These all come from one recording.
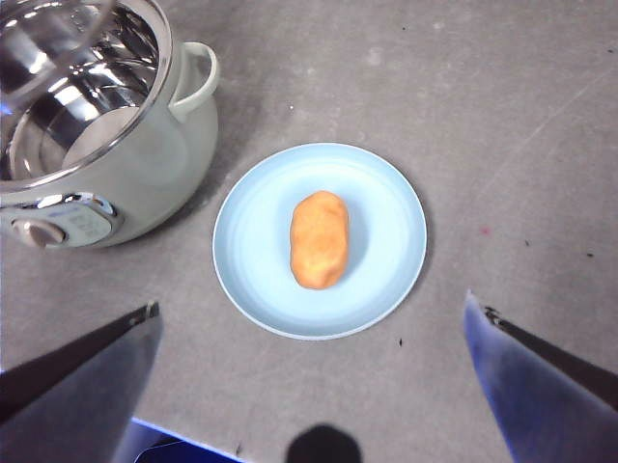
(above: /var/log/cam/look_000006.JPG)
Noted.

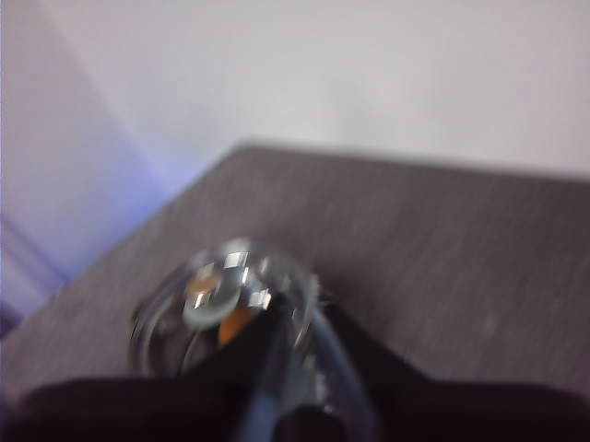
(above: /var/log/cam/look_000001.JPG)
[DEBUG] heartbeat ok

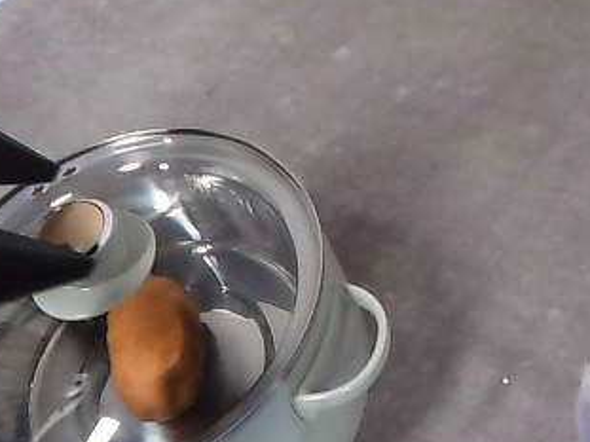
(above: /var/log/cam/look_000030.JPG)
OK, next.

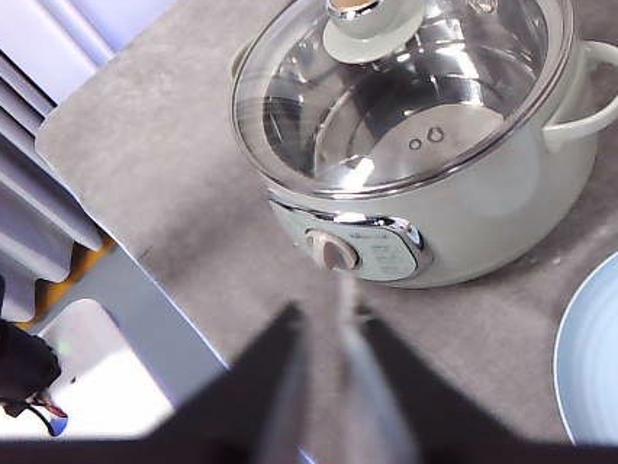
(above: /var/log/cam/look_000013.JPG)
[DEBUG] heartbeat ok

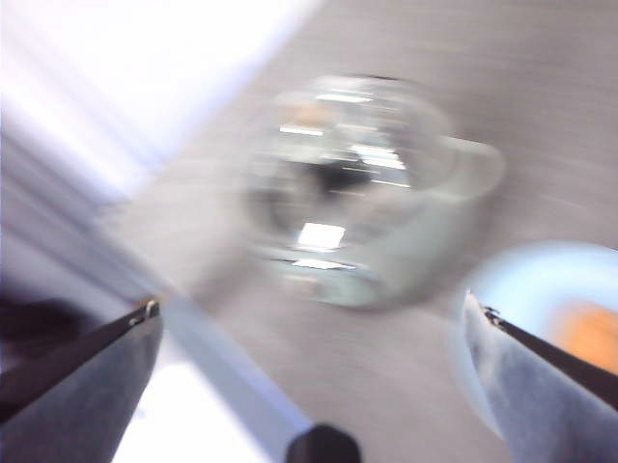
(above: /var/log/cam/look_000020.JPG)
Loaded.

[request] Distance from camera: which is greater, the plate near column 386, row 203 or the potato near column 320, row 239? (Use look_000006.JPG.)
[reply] The plate
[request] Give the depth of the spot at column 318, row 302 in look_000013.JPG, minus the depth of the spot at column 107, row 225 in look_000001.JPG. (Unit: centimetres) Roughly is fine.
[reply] -104 cm
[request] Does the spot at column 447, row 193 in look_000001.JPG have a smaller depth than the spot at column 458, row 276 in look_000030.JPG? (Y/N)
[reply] N
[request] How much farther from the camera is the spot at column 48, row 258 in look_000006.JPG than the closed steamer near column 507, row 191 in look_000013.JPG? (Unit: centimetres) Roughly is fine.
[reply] 7 cm
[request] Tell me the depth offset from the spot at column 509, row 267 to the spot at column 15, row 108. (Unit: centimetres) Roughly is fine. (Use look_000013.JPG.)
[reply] Roughly 98 cm
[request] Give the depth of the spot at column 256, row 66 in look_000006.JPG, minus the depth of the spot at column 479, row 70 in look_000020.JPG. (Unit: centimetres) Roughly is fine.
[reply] -12 cm
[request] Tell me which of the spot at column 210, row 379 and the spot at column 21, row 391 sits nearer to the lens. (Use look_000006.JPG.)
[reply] The spot at column 21, row 391
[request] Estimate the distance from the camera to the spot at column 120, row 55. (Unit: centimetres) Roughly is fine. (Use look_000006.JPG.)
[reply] Roughly 45 cm
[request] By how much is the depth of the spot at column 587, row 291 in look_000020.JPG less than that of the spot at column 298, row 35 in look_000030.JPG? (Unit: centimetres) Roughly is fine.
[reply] 38 cm
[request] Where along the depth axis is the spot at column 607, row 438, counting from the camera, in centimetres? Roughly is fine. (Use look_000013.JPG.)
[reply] Roughly 38 cm
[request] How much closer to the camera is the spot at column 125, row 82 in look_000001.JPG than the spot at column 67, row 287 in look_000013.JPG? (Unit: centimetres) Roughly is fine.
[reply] 43 cm
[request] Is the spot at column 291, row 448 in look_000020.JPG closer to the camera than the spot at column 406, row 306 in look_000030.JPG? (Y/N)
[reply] Y
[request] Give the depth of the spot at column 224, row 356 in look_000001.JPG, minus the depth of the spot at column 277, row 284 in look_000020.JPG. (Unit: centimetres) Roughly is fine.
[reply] -48 cm
